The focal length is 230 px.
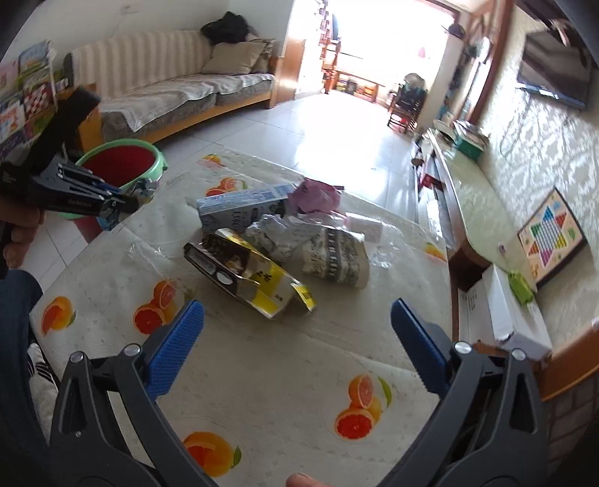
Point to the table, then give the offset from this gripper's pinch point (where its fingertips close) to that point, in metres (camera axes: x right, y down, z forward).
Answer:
(262, 375), offset (-0.036, 0.102, 0.067)

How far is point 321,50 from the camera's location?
2.531 metres

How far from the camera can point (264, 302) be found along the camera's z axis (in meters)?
0.226

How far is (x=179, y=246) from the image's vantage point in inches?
11.07

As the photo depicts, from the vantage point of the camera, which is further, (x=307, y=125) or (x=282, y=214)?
(x=307, y=125)

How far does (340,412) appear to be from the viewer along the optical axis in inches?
7.04

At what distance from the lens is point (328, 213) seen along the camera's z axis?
13.41 inches

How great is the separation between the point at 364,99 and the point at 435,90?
6.388 ft

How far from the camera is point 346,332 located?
246mm

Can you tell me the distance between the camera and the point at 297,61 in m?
2.148

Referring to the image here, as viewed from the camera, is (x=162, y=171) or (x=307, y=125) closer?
(x=162, y=171)

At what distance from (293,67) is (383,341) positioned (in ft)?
9.211

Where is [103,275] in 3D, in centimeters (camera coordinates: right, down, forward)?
(-25.6, 5.4, 21.8)

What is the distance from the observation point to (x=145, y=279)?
0.235 meters

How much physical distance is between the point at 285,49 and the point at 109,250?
2.442m

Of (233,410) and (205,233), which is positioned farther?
(205,233)

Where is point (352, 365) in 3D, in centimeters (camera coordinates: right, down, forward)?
(6.0, 14.3, 21.8)

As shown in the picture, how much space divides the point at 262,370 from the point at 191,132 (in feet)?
5.746
